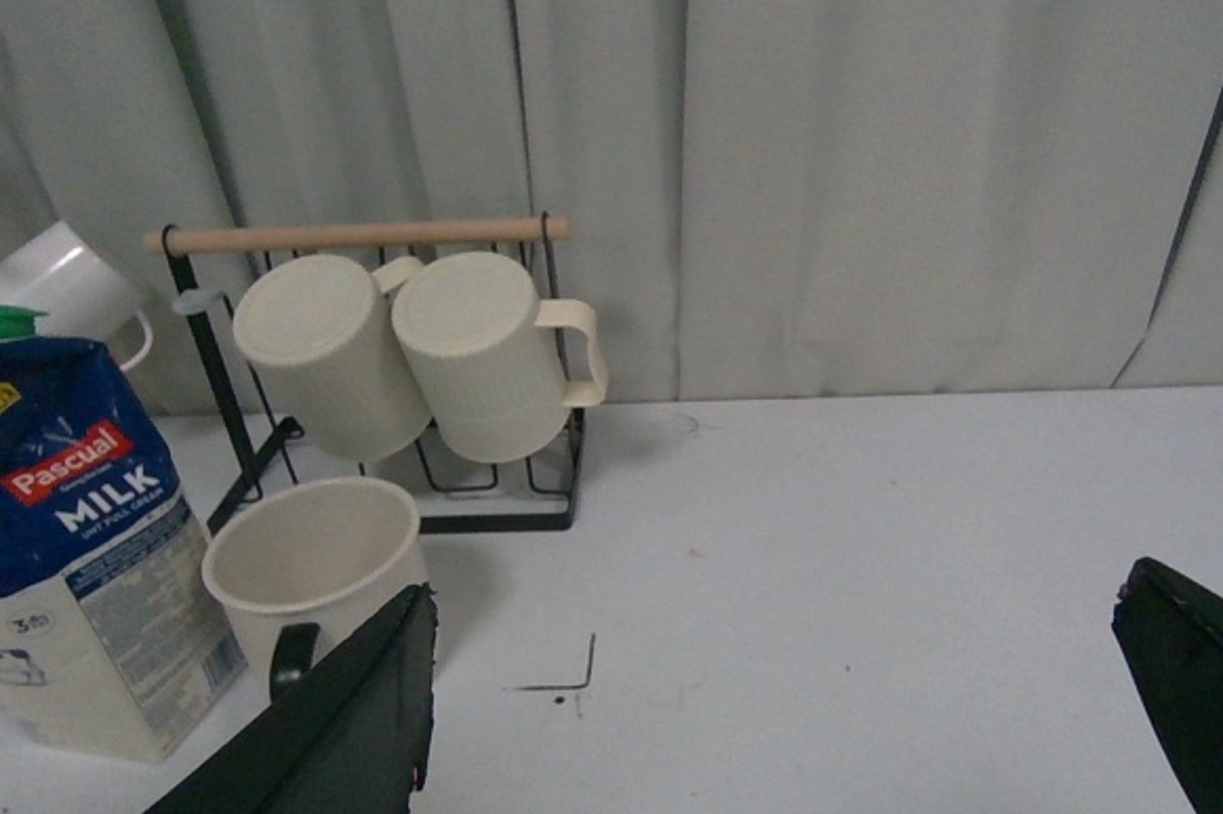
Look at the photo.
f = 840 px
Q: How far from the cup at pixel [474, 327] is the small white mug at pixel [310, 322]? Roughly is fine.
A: 8 cm
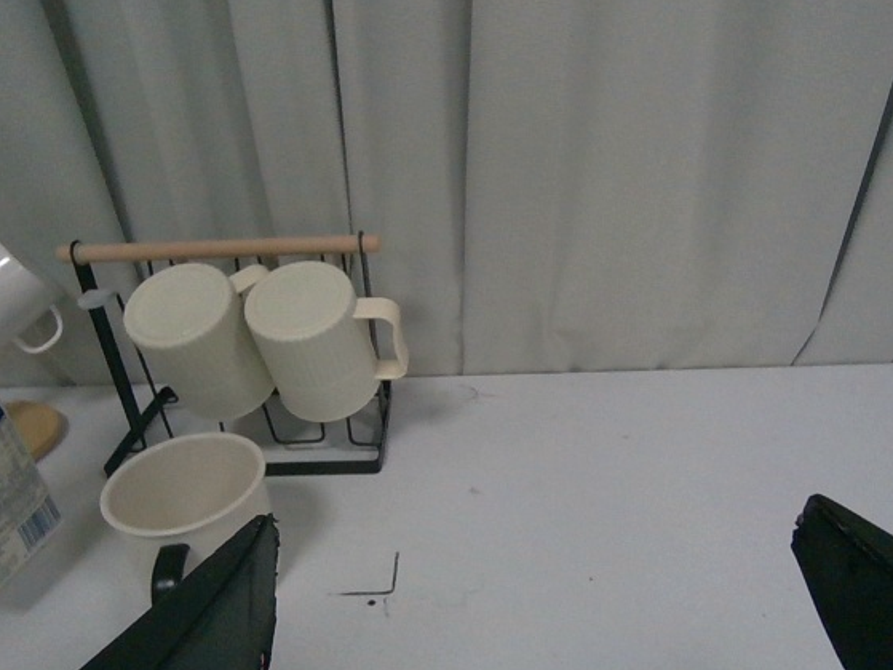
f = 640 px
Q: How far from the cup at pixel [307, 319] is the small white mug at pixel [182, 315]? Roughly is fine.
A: 8 cm
